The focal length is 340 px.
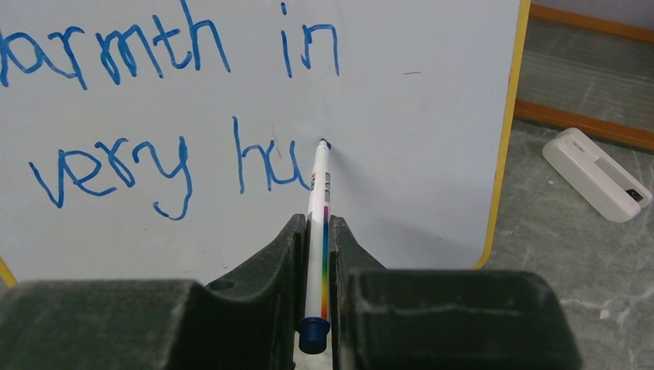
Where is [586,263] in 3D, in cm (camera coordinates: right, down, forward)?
(24.6, 7.7, 32.2)

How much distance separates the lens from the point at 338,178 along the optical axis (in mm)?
221

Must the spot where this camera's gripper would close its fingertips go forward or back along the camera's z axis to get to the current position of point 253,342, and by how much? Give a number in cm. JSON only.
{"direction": "back", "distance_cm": 9.2}

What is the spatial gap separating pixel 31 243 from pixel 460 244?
29.8 cm

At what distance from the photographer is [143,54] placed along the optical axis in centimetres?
17.4

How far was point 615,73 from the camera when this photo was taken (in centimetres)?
42.2

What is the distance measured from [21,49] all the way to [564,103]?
49.6 centimetres

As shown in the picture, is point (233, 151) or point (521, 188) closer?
point (233, 151)

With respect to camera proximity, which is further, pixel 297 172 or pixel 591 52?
pixel 591 52

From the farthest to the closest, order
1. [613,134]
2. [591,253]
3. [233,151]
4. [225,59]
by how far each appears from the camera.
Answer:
[613,134] → [591,253] → [233,151] → [225,59]

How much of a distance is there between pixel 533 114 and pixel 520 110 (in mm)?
15

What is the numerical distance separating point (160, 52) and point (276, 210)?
0.377 ft

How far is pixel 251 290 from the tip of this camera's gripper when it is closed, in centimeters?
7.8

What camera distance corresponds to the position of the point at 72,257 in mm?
223

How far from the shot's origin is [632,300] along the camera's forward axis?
0.309 metres

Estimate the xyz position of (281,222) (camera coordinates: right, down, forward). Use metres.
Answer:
(-0.036, 0.027, 0.231)

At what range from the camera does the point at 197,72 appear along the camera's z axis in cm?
18.2

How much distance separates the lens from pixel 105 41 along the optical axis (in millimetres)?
169

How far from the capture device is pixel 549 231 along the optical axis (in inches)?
13.12

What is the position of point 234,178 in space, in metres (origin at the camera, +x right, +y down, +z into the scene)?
(-0.063, -0.003, 0.212)

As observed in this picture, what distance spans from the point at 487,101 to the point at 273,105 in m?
0.132

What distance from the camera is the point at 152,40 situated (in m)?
0.172

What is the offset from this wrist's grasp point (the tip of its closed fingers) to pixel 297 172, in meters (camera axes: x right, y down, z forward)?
(-0.017, -0.026, 0.066)

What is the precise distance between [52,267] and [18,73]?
12.9 cm

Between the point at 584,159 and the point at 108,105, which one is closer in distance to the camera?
the point at 108,105

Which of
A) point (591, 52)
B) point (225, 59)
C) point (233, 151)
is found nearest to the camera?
point (225, 59)

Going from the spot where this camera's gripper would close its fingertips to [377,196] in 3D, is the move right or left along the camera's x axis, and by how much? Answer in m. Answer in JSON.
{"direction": "right", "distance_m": 0.036}
